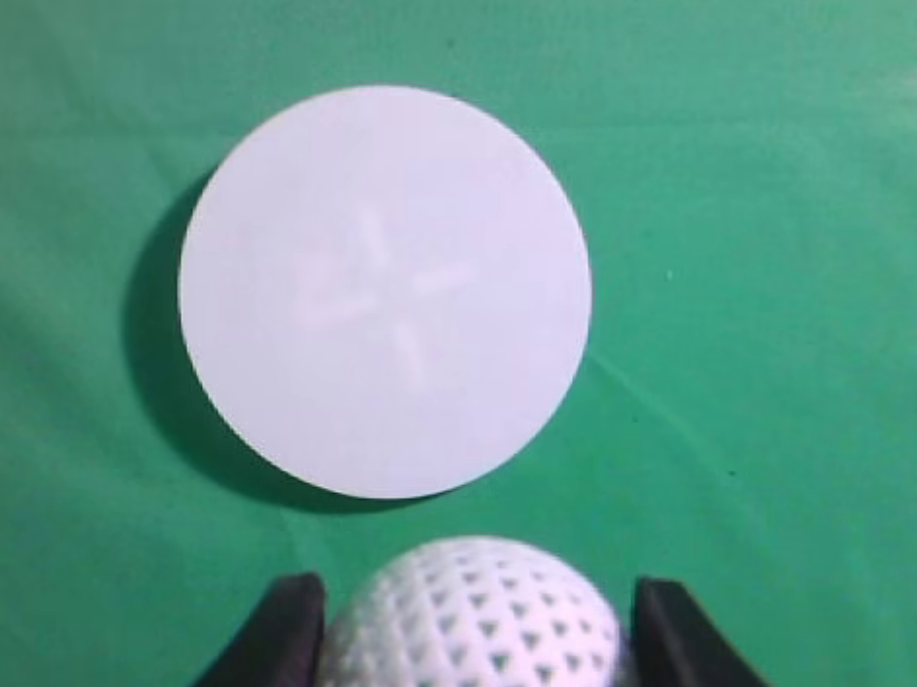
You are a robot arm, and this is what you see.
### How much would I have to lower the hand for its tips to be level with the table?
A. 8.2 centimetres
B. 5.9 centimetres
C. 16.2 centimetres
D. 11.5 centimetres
C

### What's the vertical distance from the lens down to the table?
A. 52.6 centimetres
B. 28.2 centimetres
B

